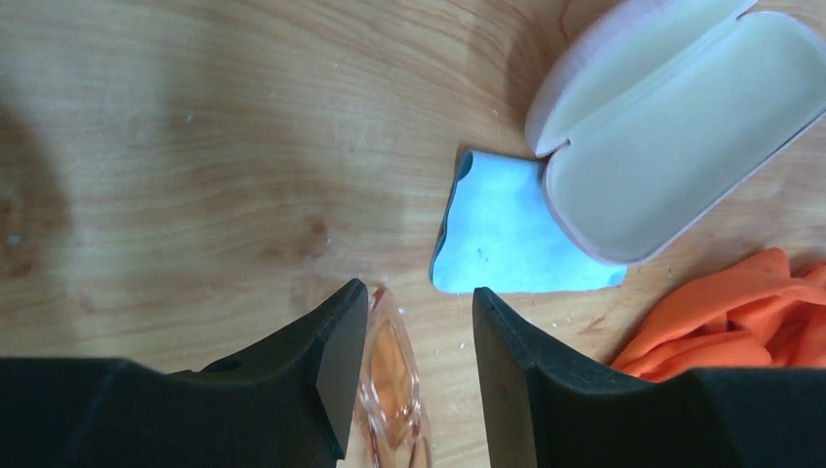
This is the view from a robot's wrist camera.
In 3D, how far are the fingertips from the pale pink case at (684, 92) (m)? Answer in a sentence.
I estimate 0.163 m.
Say which of the orange cloth at (741, 319) and the light blue cloth at (506, 251) is closer to the gripper's fingertips. Tell me briefly.
the light blue cloth
